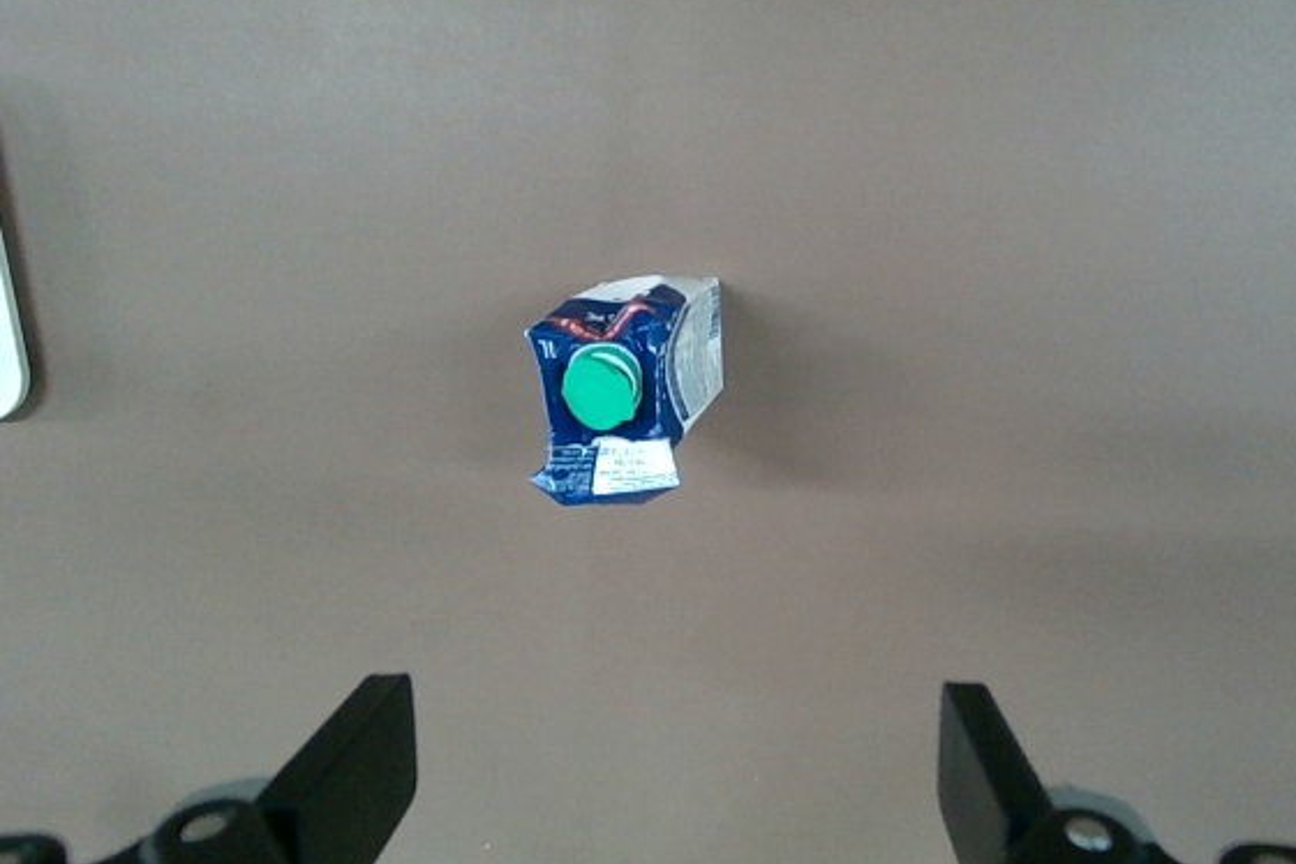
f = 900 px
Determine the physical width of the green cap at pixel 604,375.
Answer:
3.3 centimetres.
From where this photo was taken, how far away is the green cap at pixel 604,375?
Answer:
35.7 centimetres.
